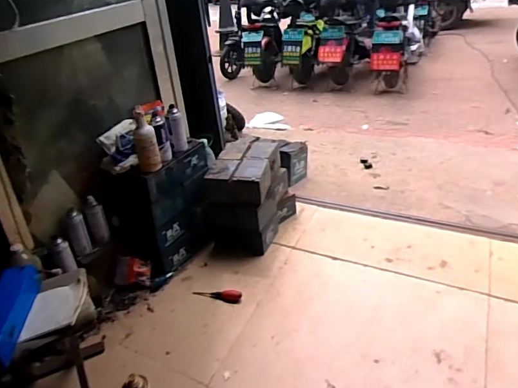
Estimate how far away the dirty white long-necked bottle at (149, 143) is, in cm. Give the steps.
Edge pixels: (137, 105), (152, 172)
Physical span ≈ 22.2 cm
Span in pixels = √((152 - 137)² + (172 - 105)²) = 69 px
Focal length ≈ 420 px
Depth = focal length × physical span / span in pixels = 420 × 22.2 / 69 = 135.1 cm
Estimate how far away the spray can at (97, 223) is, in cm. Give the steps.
Edge pixels: (88, 195), (104, 244)
Physical span ≈ 17.3 cm
Span in pixels = √((104 - 88)² + (244 - 195)²) = 52 px
Depth = focal length × physical span / span in pixels = 420 × 17.3 / 52 = 139.7 cm
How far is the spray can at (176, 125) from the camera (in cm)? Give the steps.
Edge pixels: (172, 104), (181, 152)
Physical span ≈ 17.3 cm
Span in pixels = √((181 - 172)² + (152 - 104)²) = 49 px
Depth = focal length × physical span / span in pixels = 420 × 17.3 / 49 = 148.3 cm
